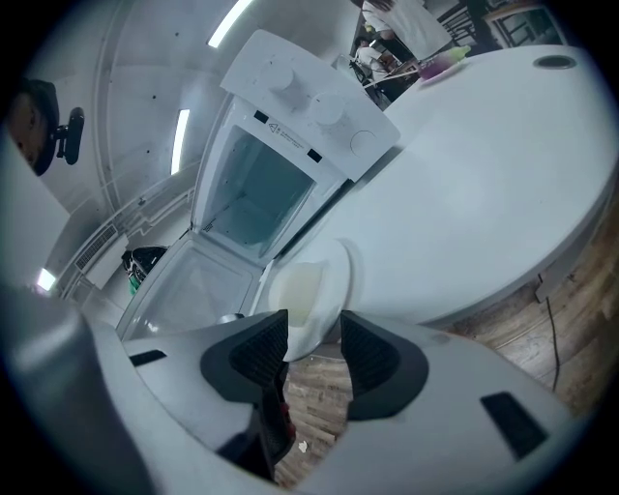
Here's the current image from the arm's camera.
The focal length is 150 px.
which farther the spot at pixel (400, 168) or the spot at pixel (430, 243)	spot at pixel (400, 168)
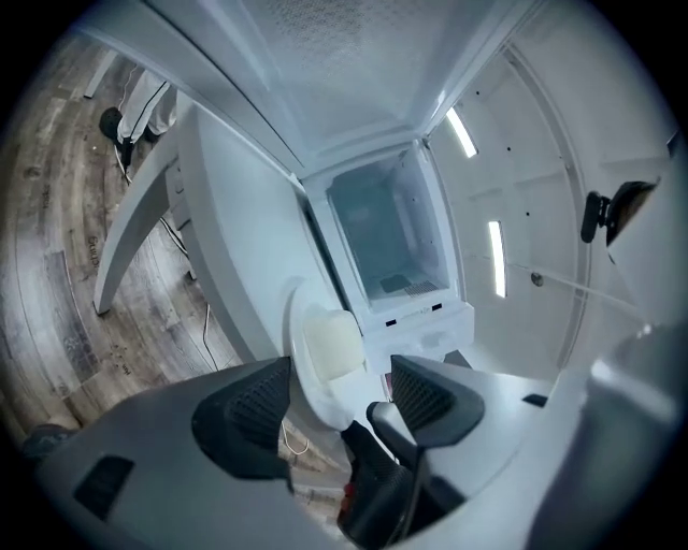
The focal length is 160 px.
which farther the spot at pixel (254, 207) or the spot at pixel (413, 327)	spot at pixel (413, 327)
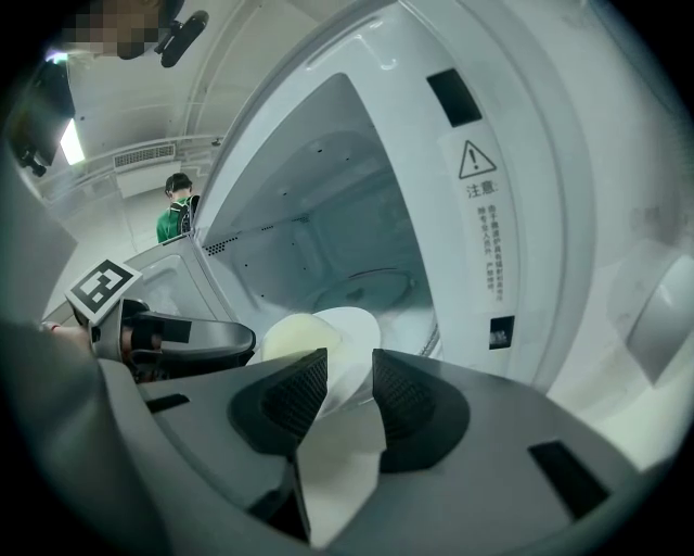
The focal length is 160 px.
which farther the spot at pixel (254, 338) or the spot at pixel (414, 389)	spot at pixel (254, 338)
